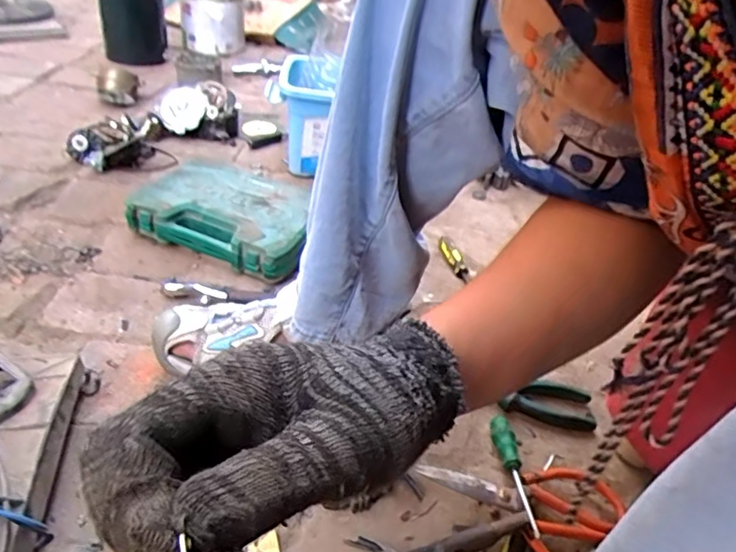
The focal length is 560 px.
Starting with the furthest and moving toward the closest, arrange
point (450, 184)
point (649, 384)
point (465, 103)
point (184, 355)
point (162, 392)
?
point (184, 355) > point (450, 184) > point (465, 103) > point (649, 384) > point (162, 392)

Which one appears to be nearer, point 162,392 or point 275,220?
point 162,392

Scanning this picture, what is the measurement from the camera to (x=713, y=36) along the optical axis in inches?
6.98

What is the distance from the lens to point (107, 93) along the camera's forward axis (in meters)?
1.115

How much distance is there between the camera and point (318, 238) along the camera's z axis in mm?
439

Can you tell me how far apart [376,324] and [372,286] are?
4.1 centimetres

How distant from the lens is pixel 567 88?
11.37 inches

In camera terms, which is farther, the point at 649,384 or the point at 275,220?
the point at 275,220

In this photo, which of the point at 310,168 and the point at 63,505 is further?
the point at 310,168

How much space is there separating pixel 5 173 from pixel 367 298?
728 mm

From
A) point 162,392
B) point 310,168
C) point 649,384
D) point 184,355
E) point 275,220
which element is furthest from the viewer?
point 310,168

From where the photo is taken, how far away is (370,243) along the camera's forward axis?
480 millimetres

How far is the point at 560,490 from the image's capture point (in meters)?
0.562

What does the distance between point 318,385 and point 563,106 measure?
19.8 centimetres

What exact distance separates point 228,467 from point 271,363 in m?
0.041

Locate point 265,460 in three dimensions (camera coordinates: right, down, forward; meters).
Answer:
(-0.033, 0.058, 0.173)

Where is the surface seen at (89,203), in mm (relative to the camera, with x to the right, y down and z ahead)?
(-434, -113, 860)

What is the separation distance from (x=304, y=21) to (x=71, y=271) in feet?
3.941

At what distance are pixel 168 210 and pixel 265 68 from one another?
2.611 ft

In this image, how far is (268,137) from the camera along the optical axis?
43.42 inches

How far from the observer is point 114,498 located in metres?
0.158

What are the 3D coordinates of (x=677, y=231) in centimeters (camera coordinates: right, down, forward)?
(14.1, -2.0, 26.3)

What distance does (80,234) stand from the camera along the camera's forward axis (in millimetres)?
788
